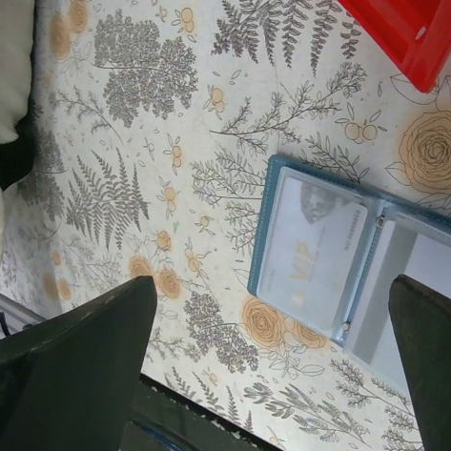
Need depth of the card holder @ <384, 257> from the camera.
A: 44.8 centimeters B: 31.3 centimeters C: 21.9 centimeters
C
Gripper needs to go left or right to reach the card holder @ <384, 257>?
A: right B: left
A
